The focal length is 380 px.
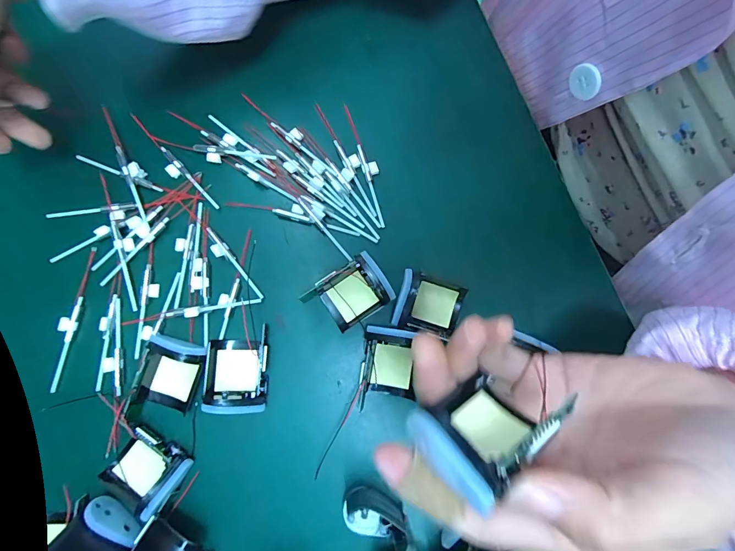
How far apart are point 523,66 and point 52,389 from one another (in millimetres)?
378

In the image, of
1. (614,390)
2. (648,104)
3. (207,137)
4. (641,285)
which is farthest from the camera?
(207,137)

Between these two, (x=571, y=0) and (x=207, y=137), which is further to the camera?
(x=207, y=137)

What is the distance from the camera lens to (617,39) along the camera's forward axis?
192 mm

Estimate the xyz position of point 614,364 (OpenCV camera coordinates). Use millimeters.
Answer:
(105, 38, 160)

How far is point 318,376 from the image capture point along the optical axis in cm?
24.2

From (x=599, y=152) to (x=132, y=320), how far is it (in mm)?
344

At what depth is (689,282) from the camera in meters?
0.20

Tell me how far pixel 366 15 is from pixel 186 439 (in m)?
0.31

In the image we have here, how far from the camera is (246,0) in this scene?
0.22 metres

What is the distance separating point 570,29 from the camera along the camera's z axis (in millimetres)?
214

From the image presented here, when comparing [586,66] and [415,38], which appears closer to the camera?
[586,66]

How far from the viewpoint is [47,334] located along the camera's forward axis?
0.24 meters

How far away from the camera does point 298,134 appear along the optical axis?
26.1cm

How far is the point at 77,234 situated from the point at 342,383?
0.20 m

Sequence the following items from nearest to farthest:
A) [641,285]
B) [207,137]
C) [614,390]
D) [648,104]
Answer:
1. [614,390]
2. [648,104]
3. [641,285]
4. [207,137]

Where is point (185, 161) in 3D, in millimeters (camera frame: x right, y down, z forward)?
(-124, -77, 256)

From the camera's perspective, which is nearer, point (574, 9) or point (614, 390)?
point (614, 390)

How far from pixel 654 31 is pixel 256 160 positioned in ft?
0.75

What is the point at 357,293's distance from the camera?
0.24 meters

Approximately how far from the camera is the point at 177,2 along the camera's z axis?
0.665 ft

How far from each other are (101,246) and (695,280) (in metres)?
0.35

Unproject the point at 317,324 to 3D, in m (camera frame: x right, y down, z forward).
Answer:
(-0.033, 0.032, 0.244)
